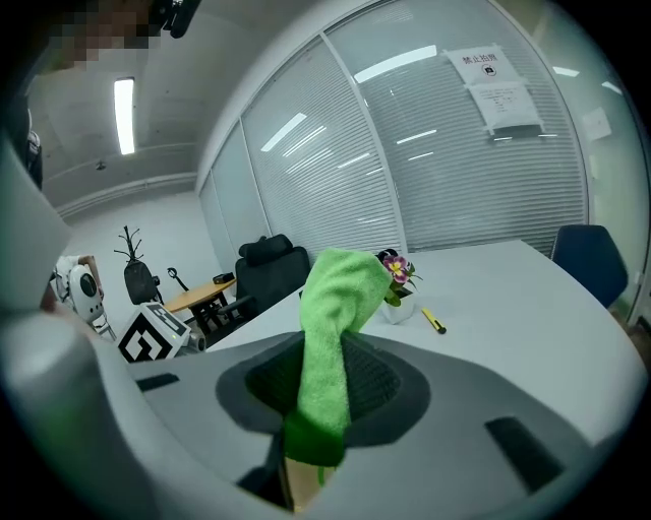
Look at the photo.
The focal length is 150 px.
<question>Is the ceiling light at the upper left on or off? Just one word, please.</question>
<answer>On</answer>
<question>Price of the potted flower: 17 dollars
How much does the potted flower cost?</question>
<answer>The potted flower costs 17 dollars.</answer>
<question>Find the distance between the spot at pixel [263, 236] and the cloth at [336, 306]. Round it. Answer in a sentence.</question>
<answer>I'd say 137cm.</answer>
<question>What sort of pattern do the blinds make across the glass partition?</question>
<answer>Thin horizontal stripes</answer>
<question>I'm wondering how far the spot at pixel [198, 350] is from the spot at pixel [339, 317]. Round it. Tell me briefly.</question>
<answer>Roughly 19cm in a straight line.</answer>
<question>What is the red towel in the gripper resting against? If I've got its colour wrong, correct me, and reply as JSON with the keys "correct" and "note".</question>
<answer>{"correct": false, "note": "The towel held in the gripper is green, not red."}</answer>
